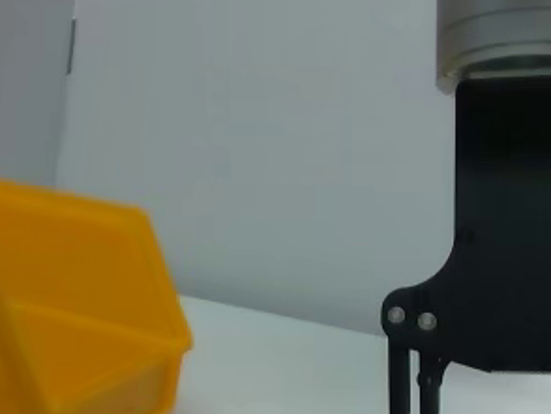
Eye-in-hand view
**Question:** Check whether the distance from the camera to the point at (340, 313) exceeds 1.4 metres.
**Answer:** No.

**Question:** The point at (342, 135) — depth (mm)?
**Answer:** 891 millimetres.

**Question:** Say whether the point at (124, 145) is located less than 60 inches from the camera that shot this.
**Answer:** Yes.

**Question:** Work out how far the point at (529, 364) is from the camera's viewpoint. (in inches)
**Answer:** 14.8 inches.

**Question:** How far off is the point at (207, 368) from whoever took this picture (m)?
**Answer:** 0.727 metres.

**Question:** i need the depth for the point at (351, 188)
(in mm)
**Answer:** 895 millimetres.

